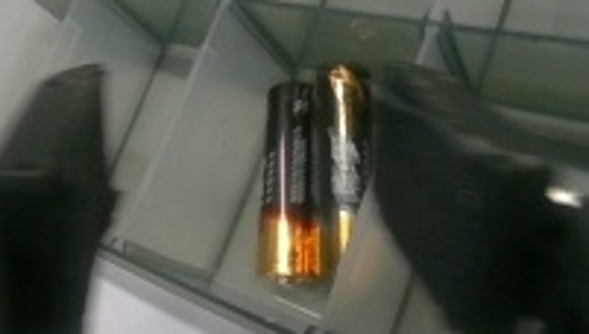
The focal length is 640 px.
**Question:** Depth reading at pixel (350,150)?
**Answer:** 15.7 centimeters

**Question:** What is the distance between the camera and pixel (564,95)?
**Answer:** 14.0 centimeters

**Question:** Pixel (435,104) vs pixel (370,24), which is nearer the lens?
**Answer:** Pixel (435,104)

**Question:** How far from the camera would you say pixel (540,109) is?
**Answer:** 15.1 centimeters

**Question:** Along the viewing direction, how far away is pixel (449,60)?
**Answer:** 13.3 centimeters

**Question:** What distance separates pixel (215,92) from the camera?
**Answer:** 14.9 centimeters

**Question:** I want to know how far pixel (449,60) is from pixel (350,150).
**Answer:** 3.5 centimeters

